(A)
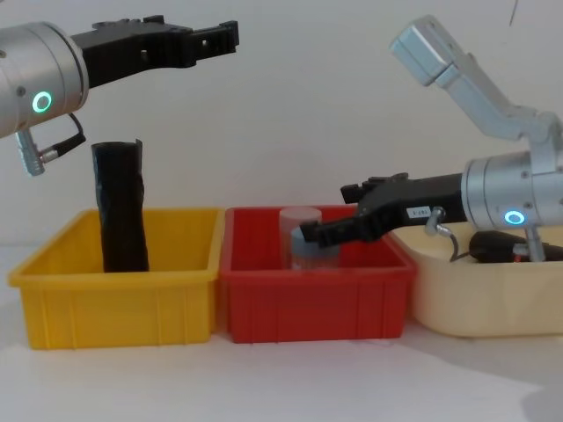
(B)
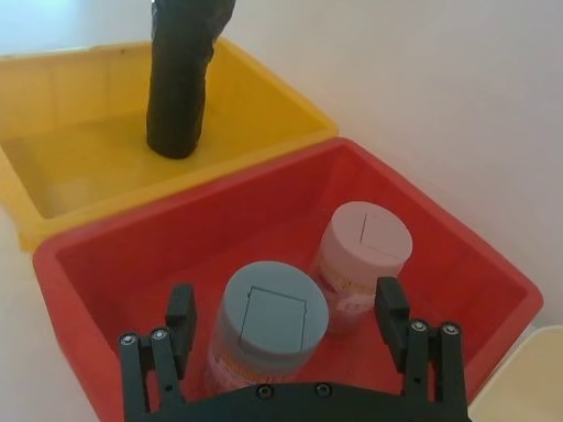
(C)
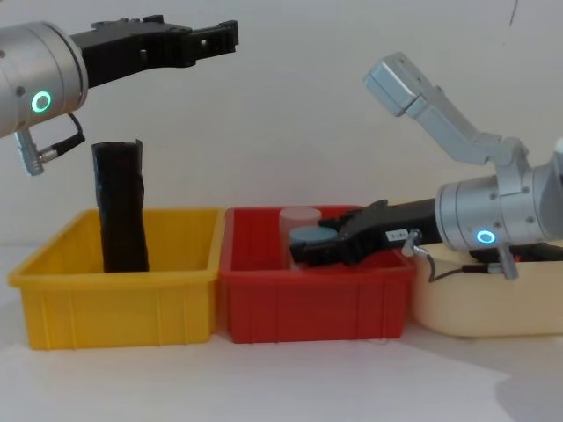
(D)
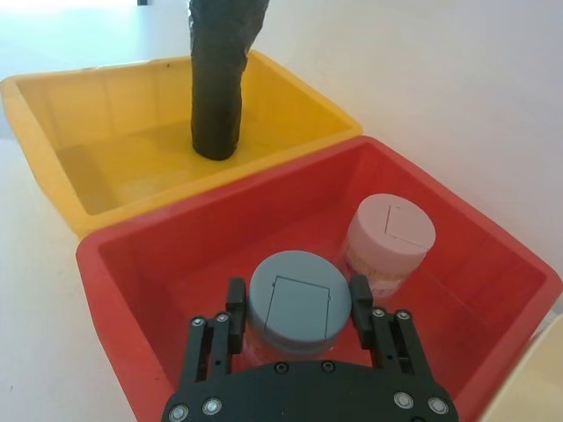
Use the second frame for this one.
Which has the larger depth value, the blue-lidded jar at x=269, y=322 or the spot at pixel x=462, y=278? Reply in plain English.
The spot at pixel x=462, y=278.
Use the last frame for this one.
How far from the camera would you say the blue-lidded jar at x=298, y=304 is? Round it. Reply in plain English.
The camera is 6 inches from the blue-lidded jar at x=298, y=304.
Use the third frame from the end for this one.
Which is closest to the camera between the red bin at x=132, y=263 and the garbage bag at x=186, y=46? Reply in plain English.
Looks like the red bin.
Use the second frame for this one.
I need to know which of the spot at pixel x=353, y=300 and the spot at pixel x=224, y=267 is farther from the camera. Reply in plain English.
The spot at pixel x=224, y=267 is the farther one.
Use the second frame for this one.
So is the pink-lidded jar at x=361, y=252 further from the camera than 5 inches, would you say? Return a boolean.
True
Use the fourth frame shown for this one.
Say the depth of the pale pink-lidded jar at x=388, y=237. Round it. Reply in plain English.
Its depth is about 8 inches.
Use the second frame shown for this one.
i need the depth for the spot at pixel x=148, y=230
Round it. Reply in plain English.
9 inches, roughly.
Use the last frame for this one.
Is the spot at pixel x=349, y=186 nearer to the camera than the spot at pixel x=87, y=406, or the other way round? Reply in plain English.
The spot at pixel x=87, y=406 is closer to the camera.
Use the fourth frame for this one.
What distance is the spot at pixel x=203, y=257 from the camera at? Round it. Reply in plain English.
Its depth is about 10 inches.
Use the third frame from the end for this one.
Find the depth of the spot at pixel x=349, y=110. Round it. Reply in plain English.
Around 16 inches.
